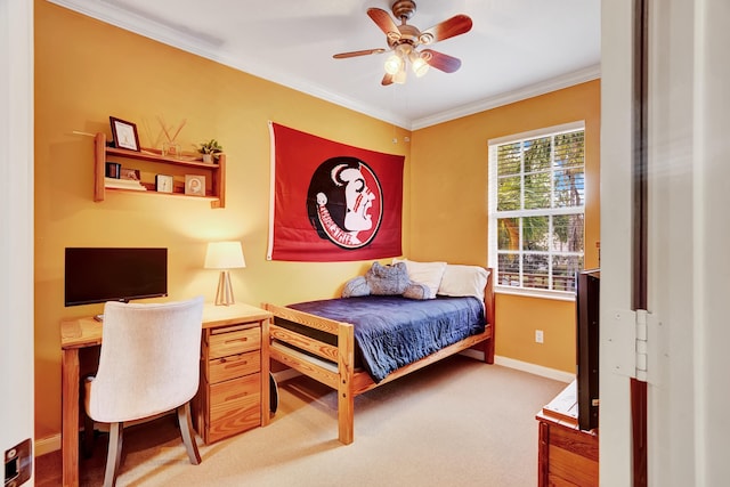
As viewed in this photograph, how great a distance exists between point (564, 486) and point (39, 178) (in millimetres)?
2995

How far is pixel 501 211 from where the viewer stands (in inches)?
144

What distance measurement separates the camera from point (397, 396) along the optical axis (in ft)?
9.41

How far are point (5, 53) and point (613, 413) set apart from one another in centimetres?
113

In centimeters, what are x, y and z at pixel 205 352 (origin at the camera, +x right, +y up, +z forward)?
(-99, -68, 215)

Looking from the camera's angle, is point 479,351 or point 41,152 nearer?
point 41,152

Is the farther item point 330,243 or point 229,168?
point 330,243

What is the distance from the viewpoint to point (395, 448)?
2145mm

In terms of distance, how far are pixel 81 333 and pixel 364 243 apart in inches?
101

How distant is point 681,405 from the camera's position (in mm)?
497

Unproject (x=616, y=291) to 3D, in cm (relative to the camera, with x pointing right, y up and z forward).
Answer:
(43, -8, 59)

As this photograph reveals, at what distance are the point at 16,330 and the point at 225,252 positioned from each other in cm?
208

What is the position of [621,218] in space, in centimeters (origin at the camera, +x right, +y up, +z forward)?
(43, 4, 58)

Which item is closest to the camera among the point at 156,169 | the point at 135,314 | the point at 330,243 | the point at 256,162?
the point at 135,314

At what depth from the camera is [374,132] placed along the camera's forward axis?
401cm

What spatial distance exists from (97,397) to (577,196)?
3740mm

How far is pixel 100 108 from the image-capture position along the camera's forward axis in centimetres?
225

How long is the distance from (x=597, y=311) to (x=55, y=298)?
2.78 m

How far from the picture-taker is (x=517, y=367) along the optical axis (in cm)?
348

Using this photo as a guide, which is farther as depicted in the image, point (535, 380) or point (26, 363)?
point (535, 380)

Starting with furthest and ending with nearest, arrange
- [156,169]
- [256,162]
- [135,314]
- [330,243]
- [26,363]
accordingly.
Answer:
[330,243], [256,162], [156,169], [135,314], [26,363]

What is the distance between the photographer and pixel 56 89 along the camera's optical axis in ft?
6.88

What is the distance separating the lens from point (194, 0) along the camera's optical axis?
2178 millimetres
